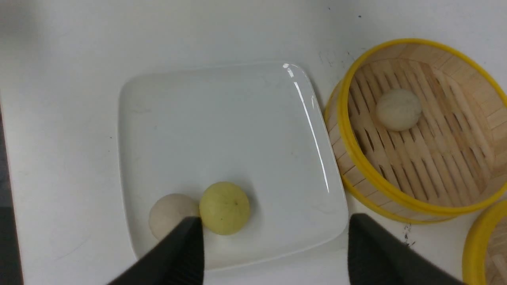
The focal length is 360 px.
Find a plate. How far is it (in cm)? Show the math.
Pixel: (220, 124)
Edge pixels: (121, 181), (330, 144)
Apparent size = √((330 - 121)² + (181 - 144)²) = 212 px
True size ≈ 24.2 cm
Distance from the camera = focal length · true size / apparent size = 360 · 24.2 / 212 = 41.1 cm
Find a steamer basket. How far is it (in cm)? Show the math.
Pixel: (425, 172)
Edge pixels: (415, 38), (415, 223)
Apparent size = 223 - 38 = 185 px
True size ≈ 22.9 cm
Distance from the camera = focal length · true size / apparent size = 360 · 22.9 / 185 = 44.6 cm
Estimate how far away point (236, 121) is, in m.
0.44
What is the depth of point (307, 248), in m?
0.39
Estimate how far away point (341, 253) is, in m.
0.41
